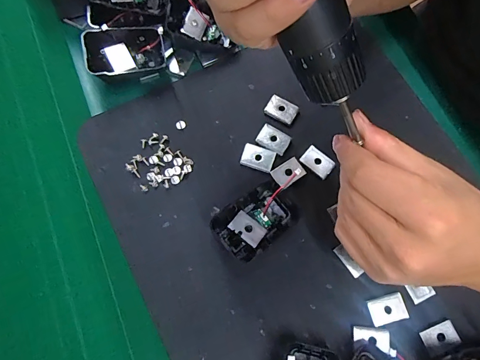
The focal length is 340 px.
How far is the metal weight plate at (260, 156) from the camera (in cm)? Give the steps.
Edge pixels: (242, 153), (273, 163)
Actual span ≈ 2.9 cm
Apparent span = √((273 - 242)² + (163 - 153)²) = 33 px
Distance from the camera = focal length × actual span / apparent span = 340 × 2.9 / 33 = 29.9 cm
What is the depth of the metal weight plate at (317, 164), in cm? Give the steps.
Edge pixels: (304, 152), (330, 173)
Actual span ≈ 2.9 cm
Apparent span = √((330 - 304)² + (173 - 152)²) = 33 px
Distance from the camera = focal length × actual span / apparent span = 340 × 2.9 / 33 = 29.9 cm
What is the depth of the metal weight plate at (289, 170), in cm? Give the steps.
Edge pixels: (275, 182), (300, 164)
Actual span ≈ 2.7 cm
Apparent span = √((300 - 275)² + (182 - 164)²) = 31 px
Distance from the camera = focal length × actual span / apparent span = 340 × 2.7 / 31 = 29.6 cm
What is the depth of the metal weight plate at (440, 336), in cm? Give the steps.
Edge pixels: (424, 345), (456, 330)
Actual span ≈ 2.7 cm
Apparent span = √((456 - 424)² + (345 - 330)²) = 35 px
Distance from the camera = focal length × actual span / apparent span = 340 × 2.7 / 35 = 26.2 cm
